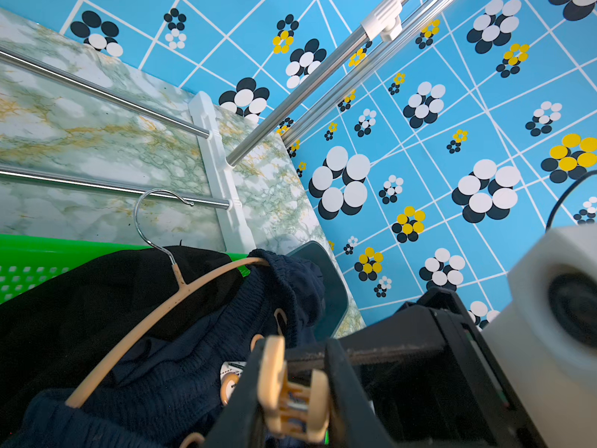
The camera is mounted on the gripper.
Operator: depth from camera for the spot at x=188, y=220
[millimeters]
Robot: 425 mm
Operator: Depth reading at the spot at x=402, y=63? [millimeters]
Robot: 717 mm
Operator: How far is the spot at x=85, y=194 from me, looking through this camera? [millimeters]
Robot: 316 mm
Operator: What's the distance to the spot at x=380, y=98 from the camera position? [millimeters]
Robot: 753 mm
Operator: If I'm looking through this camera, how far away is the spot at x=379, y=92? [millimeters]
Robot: 752 mm
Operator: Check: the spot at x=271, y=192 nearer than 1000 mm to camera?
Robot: yes
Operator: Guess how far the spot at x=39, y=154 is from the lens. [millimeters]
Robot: 294 mm
